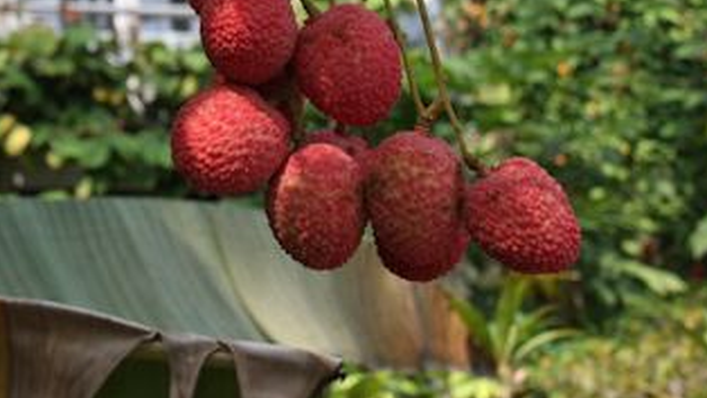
Operator: the depth at the red lychee fruit @ (415, 205), in cm? A rough figure will do.
Robot: 57 cm
Operator: The cluster of lychees @ (338, 158): more than 80 cm from the lens or not?
Robot: no
Operator: distance camera the spot at pixel (237, 41)
(Unit: cm) A rough figure will do.
Robot: 58 cm
Operator: Estimate the distance between the camera and the spot at pixel (449, 185). (Unit: cm) A rough figure will do.
Robot: 58 cm
Operator: What is the depth value of the spot at pixel (356, 32), in cm? A rough figure will do.
Robot: 59 cm
Operator: Can you estimate how far the cluster of lychees @ (338, 158) is from the red lychee fruit @ (415, 205), in cm? A rough figure will do.
Robot: 2 cm
